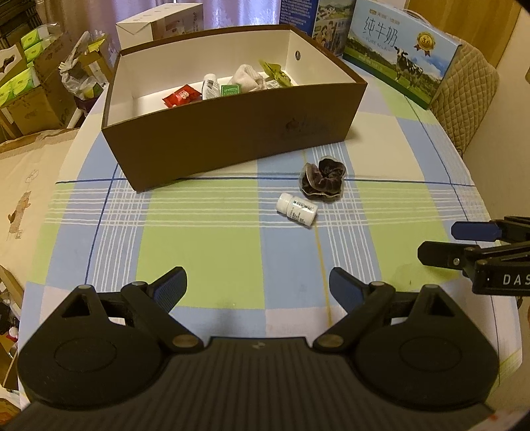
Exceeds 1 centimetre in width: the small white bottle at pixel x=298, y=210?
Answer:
Yes.
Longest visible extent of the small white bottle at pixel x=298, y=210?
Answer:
5 centimetres.
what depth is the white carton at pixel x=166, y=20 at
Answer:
39 centimetres.
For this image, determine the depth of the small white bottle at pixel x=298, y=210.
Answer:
29 centimetres.
